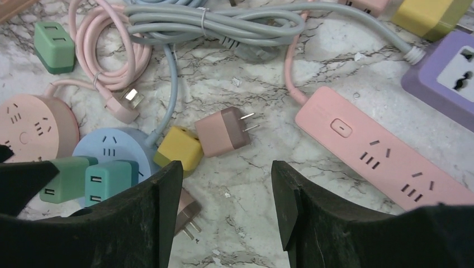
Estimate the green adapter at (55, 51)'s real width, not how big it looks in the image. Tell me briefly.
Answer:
About 48 millimeters.
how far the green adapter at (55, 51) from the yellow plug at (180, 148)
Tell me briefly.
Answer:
That's roughly 182 millimeters.
